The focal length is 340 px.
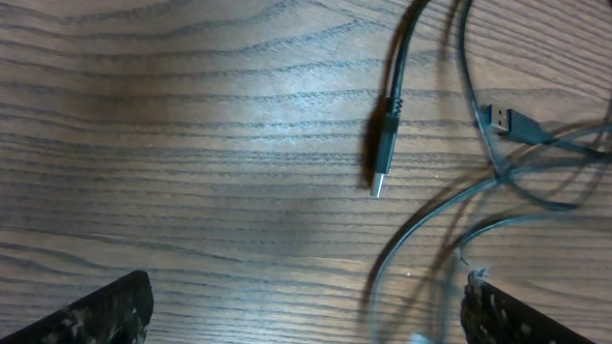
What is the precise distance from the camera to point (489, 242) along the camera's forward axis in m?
0.203

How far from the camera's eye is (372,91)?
0.167 metres

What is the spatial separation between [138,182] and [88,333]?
89 mm

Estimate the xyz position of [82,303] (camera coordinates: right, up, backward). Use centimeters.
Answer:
(-4.9, -2.9, -7.4)

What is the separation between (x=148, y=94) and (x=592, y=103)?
250 millimetres

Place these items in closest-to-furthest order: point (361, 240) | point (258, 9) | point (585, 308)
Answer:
point (258, 9)
point (361, 240)
point (585, 308)

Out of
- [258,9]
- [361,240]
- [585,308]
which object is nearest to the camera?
[258,9]

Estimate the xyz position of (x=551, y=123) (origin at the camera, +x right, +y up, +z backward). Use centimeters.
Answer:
(14.7, 2.9, -19.7)

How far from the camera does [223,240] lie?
0.163 metres

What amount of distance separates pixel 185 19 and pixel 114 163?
68 mm

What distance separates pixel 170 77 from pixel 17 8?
0.057 meters

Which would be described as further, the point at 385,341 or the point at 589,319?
the point at 589,319

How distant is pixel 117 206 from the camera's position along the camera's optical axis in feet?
0.487

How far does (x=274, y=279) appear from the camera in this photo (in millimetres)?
173

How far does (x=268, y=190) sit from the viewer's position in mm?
164

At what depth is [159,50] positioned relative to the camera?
14.1 centimetres

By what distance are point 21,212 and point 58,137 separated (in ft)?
0.117

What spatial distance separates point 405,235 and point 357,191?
41 millimetres

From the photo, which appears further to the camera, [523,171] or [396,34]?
[523,171]

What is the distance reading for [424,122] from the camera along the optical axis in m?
0.177

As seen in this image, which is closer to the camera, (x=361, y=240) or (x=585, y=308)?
(x=361, y=240)

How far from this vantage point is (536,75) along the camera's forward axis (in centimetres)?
18.8

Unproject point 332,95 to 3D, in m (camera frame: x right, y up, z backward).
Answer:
(0.013, 0.037, -0.162)
